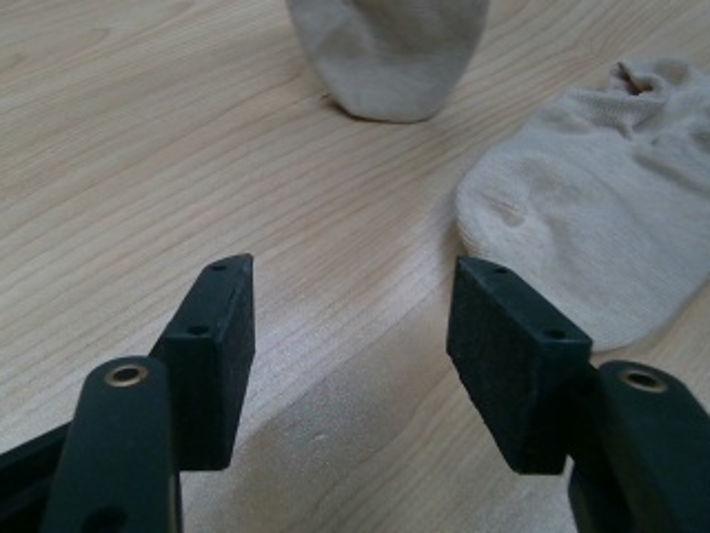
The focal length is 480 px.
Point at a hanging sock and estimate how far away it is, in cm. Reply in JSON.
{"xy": [384, 52], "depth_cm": 19.1}
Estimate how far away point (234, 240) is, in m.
0.158
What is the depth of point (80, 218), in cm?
16.2
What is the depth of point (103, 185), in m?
0.172
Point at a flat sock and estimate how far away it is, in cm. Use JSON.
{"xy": [613, 189], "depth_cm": 16.8}
